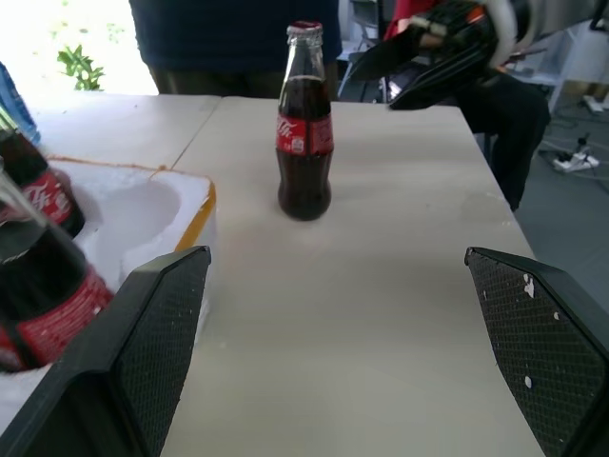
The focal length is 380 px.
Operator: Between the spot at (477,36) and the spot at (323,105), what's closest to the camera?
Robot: The spot at (477,36)
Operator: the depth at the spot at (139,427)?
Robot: 6.2 centimetres
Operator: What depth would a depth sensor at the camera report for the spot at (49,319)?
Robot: 16.3 centimetres
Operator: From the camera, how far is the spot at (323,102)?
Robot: 33.0 centimetres
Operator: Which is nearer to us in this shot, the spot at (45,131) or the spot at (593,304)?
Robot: The spot at (593,304)
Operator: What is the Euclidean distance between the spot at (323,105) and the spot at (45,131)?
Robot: 45.3 centimetres
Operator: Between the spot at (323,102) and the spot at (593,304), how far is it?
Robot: 29.3 centimetres
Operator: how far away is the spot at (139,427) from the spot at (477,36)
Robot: 30.0 centimetres
